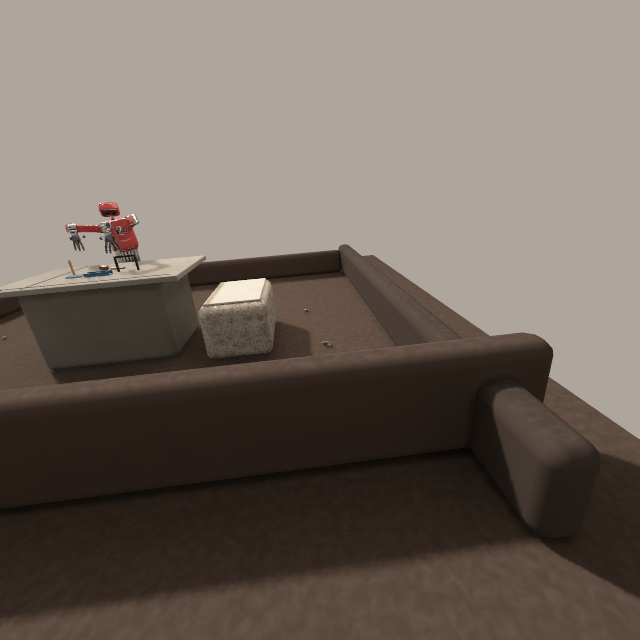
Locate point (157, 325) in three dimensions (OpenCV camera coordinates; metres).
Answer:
(-1.471, 0.050, 2.886)

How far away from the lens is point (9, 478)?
58.01 inches

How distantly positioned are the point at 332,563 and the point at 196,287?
504.5cm

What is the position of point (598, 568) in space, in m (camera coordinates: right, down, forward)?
(1.007, 0.898, 1.153)

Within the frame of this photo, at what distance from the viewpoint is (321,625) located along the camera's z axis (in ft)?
3.485

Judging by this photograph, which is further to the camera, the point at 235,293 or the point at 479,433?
the point at 235,293

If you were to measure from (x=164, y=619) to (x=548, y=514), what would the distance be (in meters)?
1.426

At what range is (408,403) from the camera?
1525mm

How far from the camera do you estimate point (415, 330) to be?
227.8 centimetres

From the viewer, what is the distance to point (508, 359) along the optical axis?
1494 mm

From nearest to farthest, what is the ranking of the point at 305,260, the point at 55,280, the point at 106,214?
the point at 55,280, the point at 106,214, the point at 305,260

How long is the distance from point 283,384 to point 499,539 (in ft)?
3.509

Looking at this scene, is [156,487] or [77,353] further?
[77,353]

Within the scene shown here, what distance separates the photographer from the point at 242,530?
1.389 m

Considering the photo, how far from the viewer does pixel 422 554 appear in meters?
1.242

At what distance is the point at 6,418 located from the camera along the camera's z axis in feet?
4.493

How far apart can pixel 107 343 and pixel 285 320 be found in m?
1.747

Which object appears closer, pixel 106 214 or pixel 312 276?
pixel 106 214

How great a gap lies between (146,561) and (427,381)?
1.408 meters

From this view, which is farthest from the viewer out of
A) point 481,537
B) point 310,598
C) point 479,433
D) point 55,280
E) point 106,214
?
point 106,214

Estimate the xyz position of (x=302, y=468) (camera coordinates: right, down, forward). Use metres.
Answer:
(-0.089, 0.756, 1.623)

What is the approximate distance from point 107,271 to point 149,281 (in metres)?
0.621

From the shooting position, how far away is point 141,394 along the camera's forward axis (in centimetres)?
140.7
